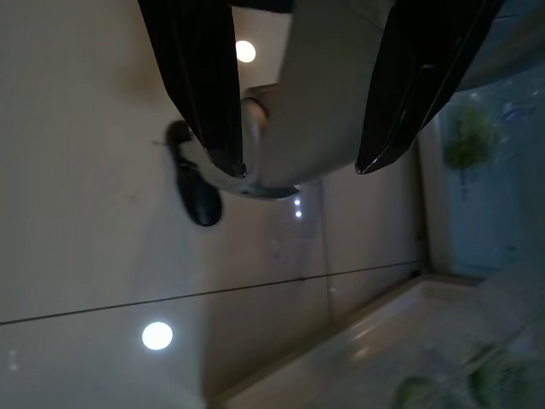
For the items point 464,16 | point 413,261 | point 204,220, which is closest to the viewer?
point 464,16

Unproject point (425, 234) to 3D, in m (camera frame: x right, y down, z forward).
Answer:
(0.369, 0.056, 0.815)

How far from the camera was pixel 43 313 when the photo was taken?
0.494 m

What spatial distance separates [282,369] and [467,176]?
1.743 feet

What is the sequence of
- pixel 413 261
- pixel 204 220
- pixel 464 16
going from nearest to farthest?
pixel 464 16
pixel 204 220
pixel 413 261

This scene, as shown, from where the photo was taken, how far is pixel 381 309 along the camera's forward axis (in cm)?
69.9

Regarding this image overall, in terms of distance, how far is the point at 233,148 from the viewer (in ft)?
0.318

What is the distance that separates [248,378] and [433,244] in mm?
511

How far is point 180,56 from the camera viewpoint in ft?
0.223

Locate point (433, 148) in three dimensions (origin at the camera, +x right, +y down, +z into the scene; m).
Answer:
(0.354, -0.139, 0.739)

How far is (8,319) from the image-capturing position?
476 mm

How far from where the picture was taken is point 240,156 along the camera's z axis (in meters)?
0.106

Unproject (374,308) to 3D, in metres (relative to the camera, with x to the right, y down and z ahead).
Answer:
(0.213, 0.204, 0.709)

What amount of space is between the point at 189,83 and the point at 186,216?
0.532m

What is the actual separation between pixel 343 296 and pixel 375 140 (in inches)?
26.43

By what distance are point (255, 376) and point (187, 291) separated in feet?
0.615

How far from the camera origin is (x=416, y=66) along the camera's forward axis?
70 millimetres

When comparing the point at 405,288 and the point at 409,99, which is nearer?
the point at 409,99

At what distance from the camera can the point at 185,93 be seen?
0.075 metres

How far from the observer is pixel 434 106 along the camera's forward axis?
0.251 ft

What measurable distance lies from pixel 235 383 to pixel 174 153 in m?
0.407

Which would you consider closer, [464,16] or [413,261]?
[464,16]

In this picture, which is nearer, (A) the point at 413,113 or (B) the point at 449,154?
(A) the point at 413,113
